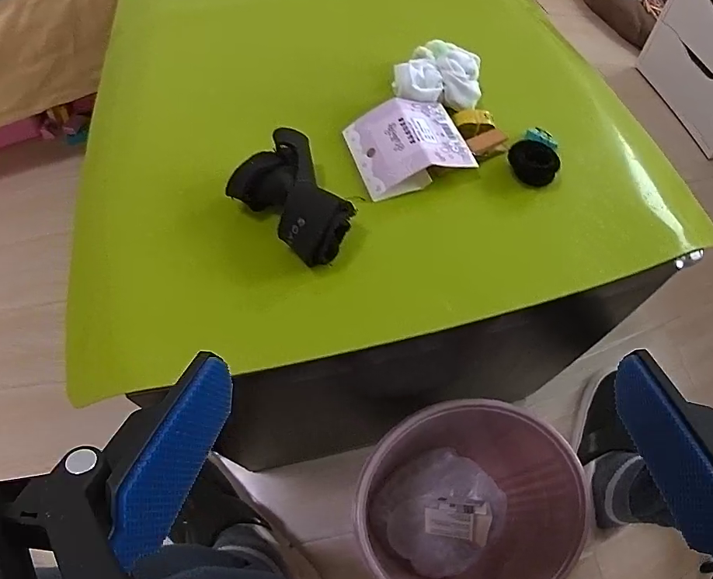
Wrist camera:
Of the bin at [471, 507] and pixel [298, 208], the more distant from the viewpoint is the bin at [471, 507].
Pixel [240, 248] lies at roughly 27.6 cm from the camera.
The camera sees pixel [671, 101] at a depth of 93.4 cm.
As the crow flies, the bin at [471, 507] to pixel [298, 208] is 44.2 cm.
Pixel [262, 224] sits 28.4 cm from the camera.
